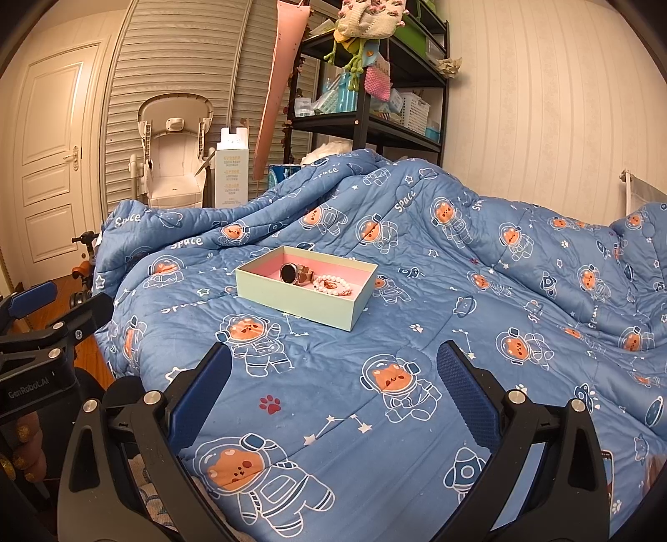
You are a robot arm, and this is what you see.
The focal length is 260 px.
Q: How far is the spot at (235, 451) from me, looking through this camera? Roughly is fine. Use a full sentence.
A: Relative to the camera, the spot at (235, 451) sits at a depth of 163 millimeters.
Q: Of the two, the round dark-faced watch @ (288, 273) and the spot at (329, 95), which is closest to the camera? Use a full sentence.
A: The nearer to the camera, of the round dark-faced watch @ (288, 273) and the spot at (329, 95), is the round dark-faced watch @ (288, 273).
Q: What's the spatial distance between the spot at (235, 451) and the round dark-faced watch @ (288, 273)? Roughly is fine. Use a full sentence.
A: The 3D distance between the spot at (235, 451) and the round dark-faced watch @ (288, 273) comes to 325 millimeters.
